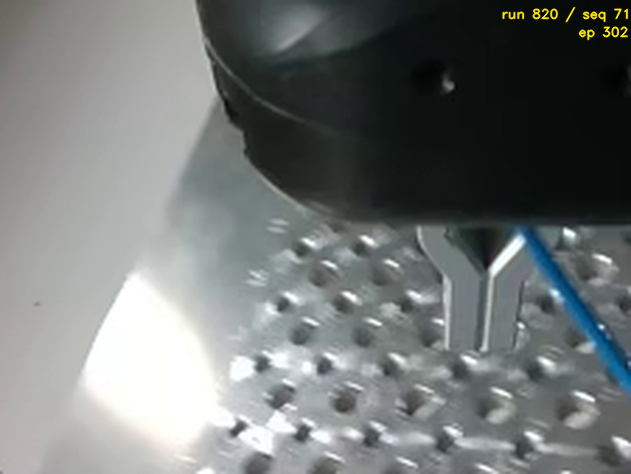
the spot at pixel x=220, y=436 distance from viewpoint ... 9.1 in.
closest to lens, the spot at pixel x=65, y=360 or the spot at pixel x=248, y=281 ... The spot at pixel x=248, y=281.
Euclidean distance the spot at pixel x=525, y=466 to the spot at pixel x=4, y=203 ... 62.4 in.
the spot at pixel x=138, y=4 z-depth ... 74.7 in.
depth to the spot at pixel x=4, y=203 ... 64.9 in.
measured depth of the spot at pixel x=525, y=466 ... 7.5 in.
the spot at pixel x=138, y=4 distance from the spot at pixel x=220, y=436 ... 70.3 in.
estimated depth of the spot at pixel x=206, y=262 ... 10.9 in.
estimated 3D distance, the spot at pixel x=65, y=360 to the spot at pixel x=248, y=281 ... 44.8 in.
